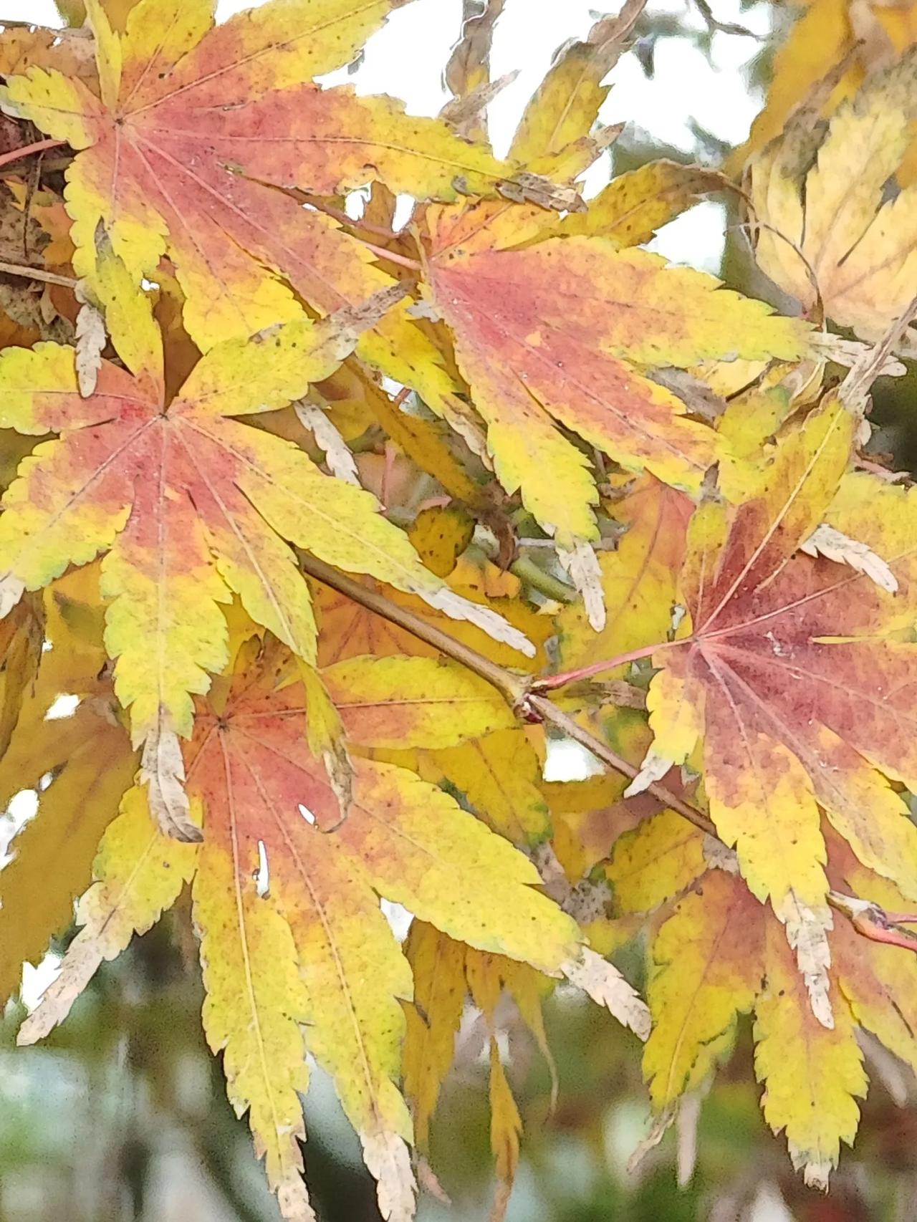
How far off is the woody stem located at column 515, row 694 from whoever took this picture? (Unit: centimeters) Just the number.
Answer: 15.7
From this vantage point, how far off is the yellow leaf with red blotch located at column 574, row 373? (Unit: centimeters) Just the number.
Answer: 15.9
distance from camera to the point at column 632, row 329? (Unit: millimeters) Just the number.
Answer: 160
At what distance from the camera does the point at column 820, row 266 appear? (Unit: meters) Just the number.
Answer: 0.197
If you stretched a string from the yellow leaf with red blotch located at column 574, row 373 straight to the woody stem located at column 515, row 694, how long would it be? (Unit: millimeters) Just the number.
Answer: 36
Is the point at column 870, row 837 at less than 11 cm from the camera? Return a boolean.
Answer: False
